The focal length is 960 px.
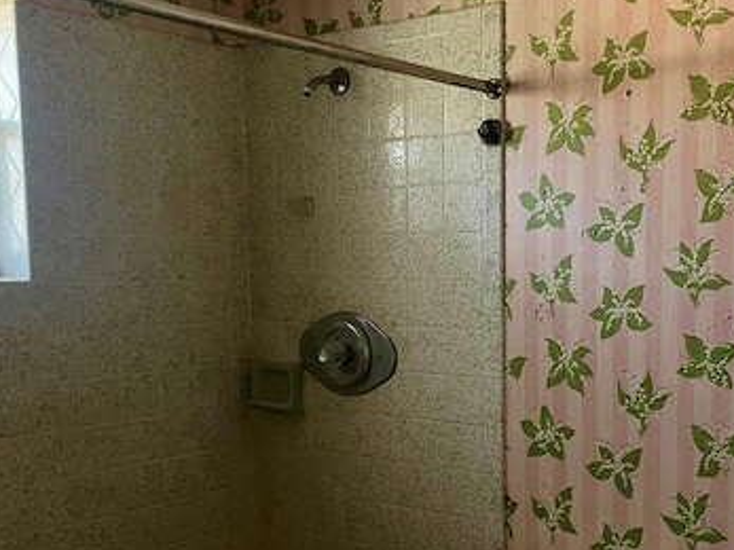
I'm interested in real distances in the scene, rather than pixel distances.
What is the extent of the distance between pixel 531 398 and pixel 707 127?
67 cm

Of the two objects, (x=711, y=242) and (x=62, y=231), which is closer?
(x=711, y=242)

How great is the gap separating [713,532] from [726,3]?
101 centimetres

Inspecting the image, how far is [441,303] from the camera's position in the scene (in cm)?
221

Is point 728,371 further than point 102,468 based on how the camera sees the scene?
No

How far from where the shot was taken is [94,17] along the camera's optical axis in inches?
89.7

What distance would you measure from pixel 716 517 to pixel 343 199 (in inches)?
45.6

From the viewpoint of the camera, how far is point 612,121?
6.30ft

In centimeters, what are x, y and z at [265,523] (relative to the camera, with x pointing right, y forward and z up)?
(-27, 259, -67)

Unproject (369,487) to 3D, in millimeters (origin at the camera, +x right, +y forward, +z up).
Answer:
(5, 2349, -523)

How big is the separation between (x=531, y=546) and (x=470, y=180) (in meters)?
0.82

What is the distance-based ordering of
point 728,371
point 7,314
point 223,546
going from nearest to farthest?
point 728,371
point 7,314
point 223,546

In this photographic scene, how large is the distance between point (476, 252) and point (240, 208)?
0.73 meters

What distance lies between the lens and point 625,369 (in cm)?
190

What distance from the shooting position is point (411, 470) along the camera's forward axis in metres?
2.26

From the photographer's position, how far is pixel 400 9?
7.51 ft

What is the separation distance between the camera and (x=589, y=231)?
1.96m

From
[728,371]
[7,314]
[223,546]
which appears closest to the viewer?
[728,371]

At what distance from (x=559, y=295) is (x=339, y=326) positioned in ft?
1.99

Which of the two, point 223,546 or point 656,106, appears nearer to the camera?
point 656,106

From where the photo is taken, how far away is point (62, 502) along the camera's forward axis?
2192 mm

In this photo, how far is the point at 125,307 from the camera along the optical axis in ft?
7.65

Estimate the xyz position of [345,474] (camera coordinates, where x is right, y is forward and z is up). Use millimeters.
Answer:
(-52, 2398, -500)
